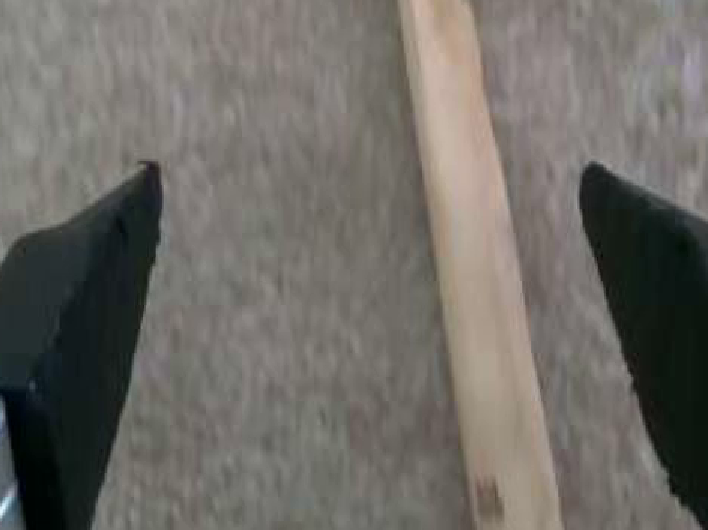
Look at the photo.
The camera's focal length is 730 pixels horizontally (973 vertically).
depth to the stick at 465,207 = 15.6 cm
depth at the surface at 564,325 = 16.6 cm
more distant of the surface at 599,374 / the surface at 674,326 = the surface at 599,374
